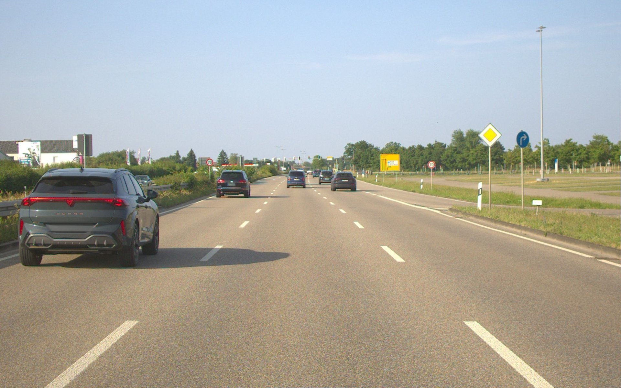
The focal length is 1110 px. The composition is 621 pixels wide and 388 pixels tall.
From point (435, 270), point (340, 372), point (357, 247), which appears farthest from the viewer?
point (357, 247)

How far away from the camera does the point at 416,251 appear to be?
833 inches

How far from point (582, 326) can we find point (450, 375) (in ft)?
10.3

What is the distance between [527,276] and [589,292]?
2226 millimetres

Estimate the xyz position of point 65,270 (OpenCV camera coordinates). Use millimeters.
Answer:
(-3700, 1211, 16900)

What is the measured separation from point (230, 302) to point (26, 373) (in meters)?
4.71

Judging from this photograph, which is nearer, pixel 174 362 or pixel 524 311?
pixel 174 362

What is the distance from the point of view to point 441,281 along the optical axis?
50.7 feet

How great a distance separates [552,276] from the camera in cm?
1631

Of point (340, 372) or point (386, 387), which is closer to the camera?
point (386, 387)

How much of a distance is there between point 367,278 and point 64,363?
303 inches

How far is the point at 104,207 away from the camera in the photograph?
16.0 meters

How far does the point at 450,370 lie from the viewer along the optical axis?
8.46 metres

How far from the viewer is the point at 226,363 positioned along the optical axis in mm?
8823

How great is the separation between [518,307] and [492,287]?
2.23m

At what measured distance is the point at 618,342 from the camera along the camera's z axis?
396 inches

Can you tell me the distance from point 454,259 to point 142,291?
701cm

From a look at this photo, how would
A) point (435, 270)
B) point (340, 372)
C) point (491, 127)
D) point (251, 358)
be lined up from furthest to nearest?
point (491, 127) > point (435, 270) > point (251, 358) > point (340, 372)

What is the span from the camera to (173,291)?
46.1ft

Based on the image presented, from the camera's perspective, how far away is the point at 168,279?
15.5m

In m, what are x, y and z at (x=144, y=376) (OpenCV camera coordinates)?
(-1.23, 1.39, 8.30)

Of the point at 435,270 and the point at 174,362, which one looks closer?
the point at 174,362

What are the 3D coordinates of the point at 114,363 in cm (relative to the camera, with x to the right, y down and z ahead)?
(-151, 134, 867)
